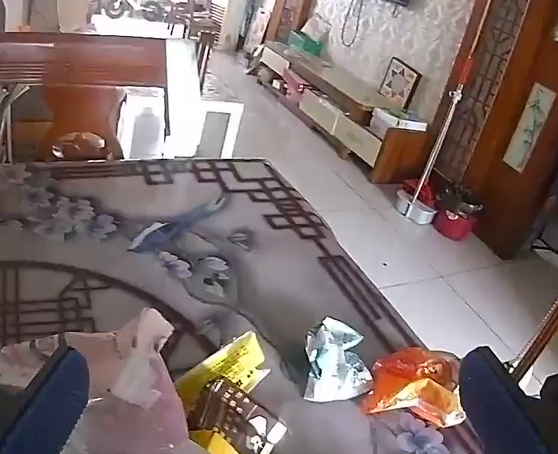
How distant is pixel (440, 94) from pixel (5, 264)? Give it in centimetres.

274.8

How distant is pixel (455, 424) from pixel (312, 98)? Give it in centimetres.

301.5

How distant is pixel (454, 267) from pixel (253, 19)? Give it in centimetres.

364.0

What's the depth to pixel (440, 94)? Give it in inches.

106.2

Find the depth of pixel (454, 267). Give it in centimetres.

216.8

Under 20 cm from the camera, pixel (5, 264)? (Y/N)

N

